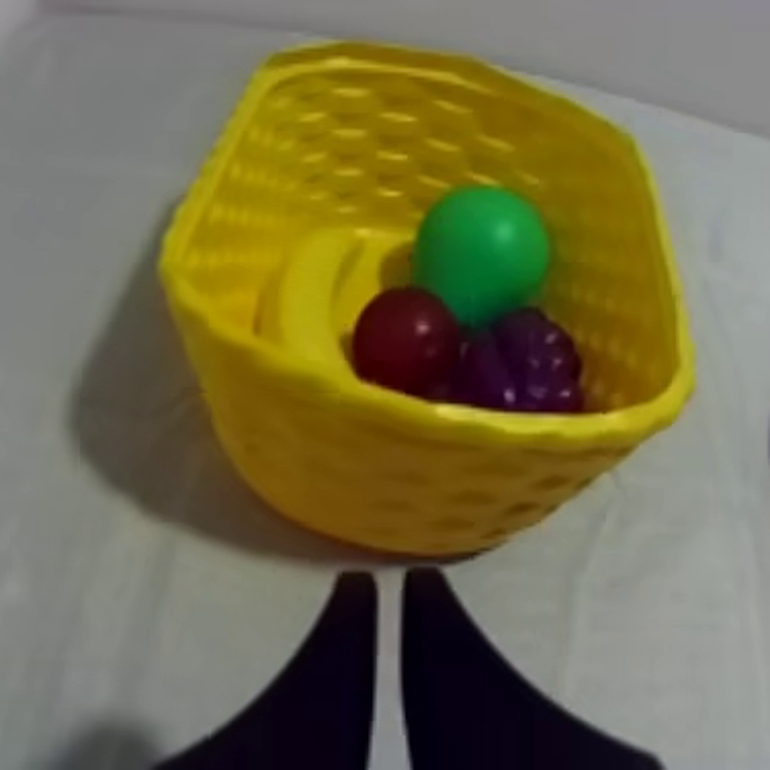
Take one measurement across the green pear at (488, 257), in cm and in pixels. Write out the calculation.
Actual span ≈ 6.5 cm
Edges: (431, 207), (536, 298)
Span in pixels = √((536 - 431)² + (298 - 207)²) = 139 px
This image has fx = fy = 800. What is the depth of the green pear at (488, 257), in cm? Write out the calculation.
Distance = focal length · actual span / span in pixels = 800 · 6.5 / 139 = 37.4 cm
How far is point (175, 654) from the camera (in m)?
0.27
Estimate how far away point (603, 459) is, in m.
0.24
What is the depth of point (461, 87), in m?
0.37
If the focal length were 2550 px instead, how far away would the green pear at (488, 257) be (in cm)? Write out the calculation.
Distance = focal length · actual span / span in pixels = 2550 · 6.5 / 139 = 119.2 cm
